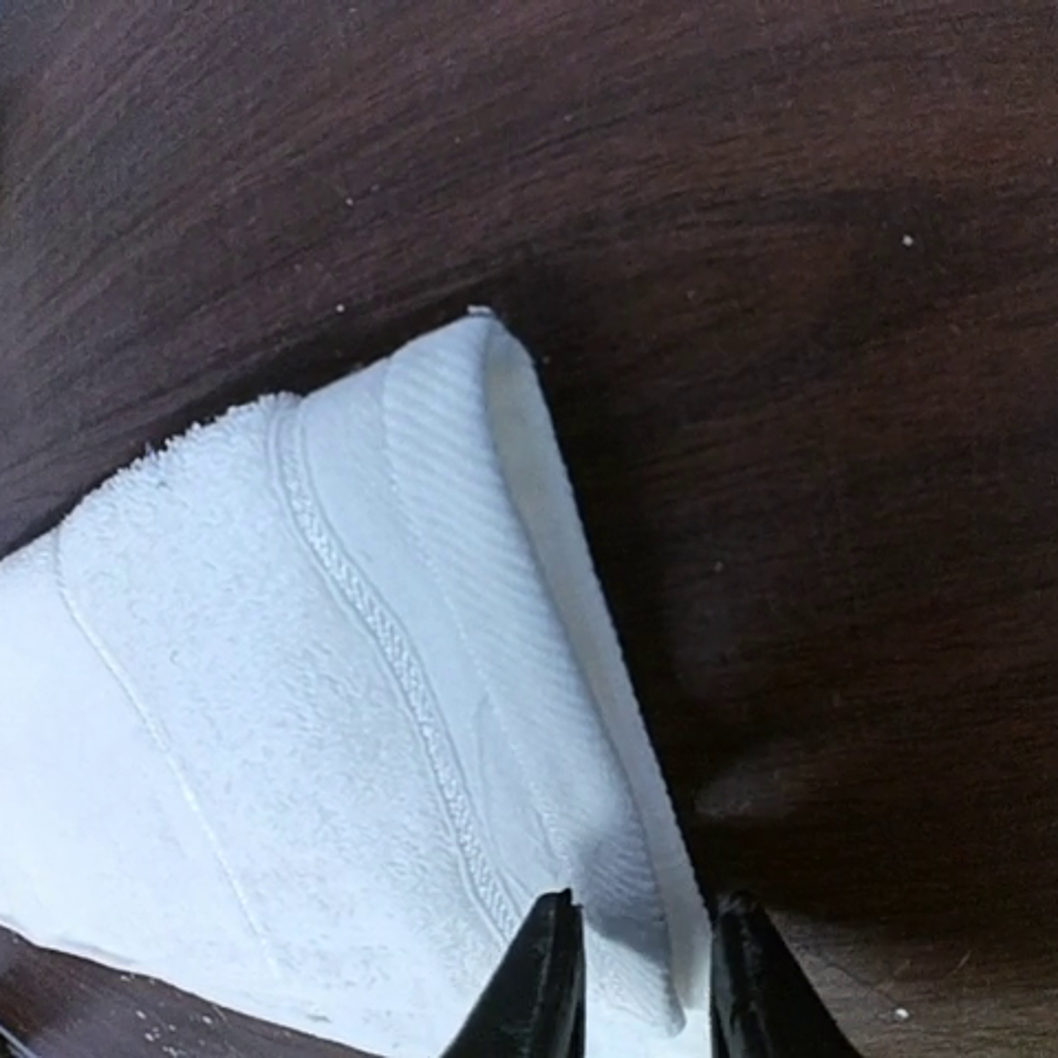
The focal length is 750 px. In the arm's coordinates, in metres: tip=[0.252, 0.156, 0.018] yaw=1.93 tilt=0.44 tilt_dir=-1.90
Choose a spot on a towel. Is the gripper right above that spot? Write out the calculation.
Towel: pixel (274, 732)
Where the gripper would land: (646, 924)
Gap right in the image ≈ -0.061 m
Gap up in the image ≈ 0.021 m
Image right, in the arm's axes = (cos(yaw), sin(yaw)) = (cos(1.93), sin(1.93)) = (-0.352, 0.936)
Image up, in the arm's axes = (-sin(yaw), cos(yaw)) = (-0.936, -0.352)
Move = gap right × image right + gap up × image up = -0.061 × (-0.352, 0.936) + 0.021 × (-0.936, -0.352) = (0.002, -0.064) m
Goal = tip + move = (0.252, 0.156) + (0.002, -0.064) = (0.254, 0.092) m
Distance to move = √(0.002² + (-0.064)²) = 0.064 m
Lined up (within 0.02 m)? 0.064 ≥ 0.02, so no
